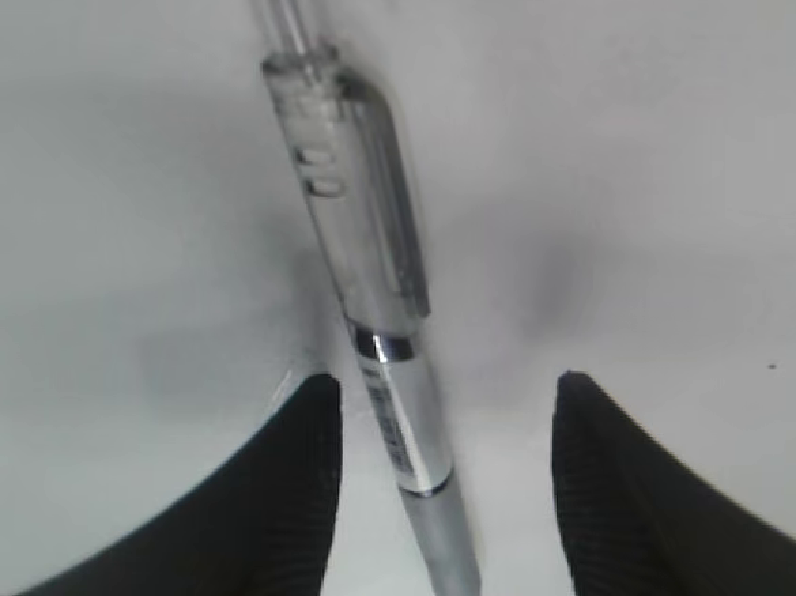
What left-right and up-down translation of the end effector aligns it with the pen, leaving depth alone? Use inches. Digits only. Count right and up as positive.
Answer:
-0.6, 1.2
From where this photo was taken, how far away is the pen? Use inches. Digits only.
Answer:
4.1
